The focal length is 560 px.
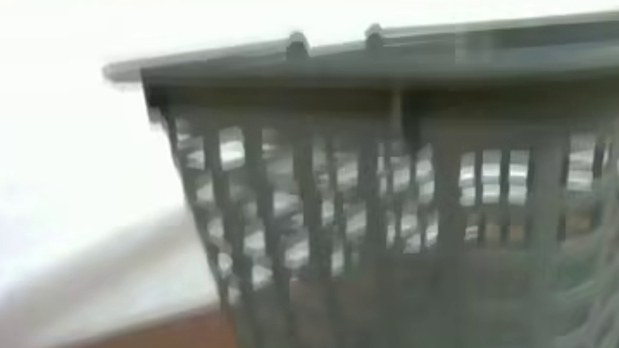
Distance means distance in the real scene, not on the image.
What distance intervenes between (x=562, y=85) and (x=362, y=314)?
0.14 meters

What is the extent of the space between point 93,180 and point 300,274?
386 millimetres

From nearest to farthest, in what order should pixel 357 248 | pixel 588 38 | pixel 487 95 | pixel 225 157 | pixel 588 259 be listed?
1. pixel 487 95
2. pixel 588 259
3. pixel 357 248
4. pixel 225 157
5. pixel 588 38

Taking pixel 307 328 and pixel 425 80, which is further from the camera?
pixel 307 328

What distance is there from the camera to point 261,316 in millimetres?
306

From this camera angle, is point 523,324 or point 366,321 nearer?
point 523,324

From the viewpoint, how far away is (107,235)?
23.88 inches

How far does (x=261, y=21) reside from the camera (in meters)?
0.61

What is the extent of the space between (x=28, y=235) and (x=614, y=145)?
0.55m

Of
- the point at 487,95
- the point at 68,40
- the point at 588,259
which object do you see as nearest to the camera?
the point at 487,95

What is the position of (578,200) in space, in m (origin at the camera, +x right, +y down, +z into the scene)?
(0.094, 0.009, 0.185)

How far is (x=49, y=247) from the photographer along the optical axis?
23.30 inches

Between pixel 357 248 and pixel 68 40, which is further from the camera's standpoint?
pixel 68 40

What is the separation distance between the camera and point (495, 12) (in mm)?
693

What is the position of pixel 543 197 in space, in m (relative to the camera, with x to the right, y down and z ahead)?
(0.079, 0.008, 0.180)

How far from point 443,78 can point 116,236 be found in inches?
19.84

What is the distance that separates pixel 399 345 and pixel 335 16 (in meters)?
0.46

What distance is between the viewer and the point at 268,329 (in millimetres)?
306

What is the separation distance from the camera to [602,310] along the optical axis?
227mm

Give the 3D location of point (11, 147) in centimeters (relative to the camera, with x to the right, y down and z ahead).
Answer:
(-27.0, -2.3, 56.5)

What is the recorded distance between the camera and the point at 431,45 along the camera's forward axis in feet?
1.74

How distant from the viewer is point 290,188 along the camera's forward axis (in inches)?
9.72
